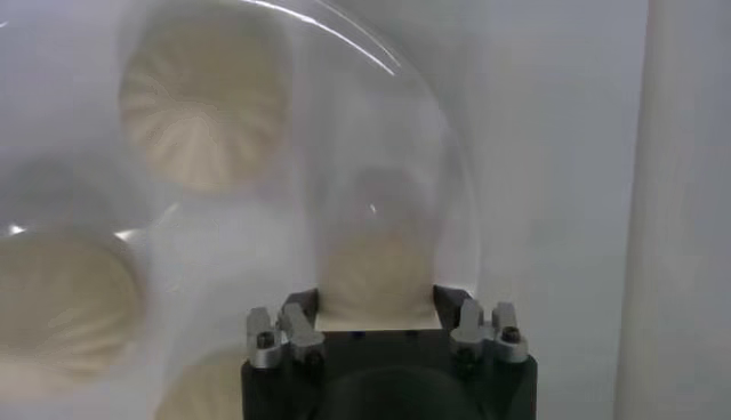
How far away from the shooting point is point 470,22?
25.0cm

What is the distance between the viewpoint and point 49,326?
0.610 ft

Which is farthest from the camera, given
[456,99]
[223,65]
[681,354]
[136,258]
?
[681,354]

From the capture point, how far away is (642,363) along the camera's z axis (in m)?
0.34

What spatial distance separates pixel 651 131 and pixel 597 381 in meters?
0.22

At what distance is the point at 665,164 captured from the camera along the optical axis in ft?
1.02

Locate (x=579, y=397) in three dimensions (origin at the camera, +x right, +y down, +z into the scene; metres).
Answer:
(0.188, 0.161, 0.331)

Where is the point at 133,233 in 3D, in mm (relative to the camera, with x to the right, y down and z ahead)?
(-131, 9, 208)

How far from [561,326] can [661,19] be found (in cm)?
25.4

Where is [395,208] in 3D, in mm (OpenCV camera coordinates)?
(18, -5, 245)

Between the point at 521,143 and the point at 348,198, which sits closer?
the point at 348,198

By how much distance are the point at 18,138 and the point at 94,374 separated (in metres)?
0.13

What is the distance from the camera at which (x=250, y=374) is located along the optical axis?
0.464ft

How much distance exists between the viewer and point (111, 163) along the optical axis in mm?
199

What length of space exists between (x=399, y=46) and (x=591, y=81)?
0.16 m

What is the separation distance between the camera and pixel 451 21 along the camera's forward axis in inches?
9.69

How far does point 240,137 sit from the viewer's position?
18.1cm

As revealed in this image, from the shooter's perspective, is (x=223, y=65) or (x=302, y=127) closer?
(x=223, y=65)

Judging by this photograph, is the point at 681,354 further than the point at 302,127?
Yes

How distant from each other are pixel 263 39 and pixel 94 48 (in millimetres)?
80

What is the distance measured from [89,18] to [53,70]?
30 mm

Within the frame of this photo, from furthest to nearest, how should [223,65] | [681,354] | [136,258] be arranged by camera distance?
[681,354], [136,258], [223,65]

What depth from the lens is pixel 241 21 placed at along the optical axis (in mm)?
194
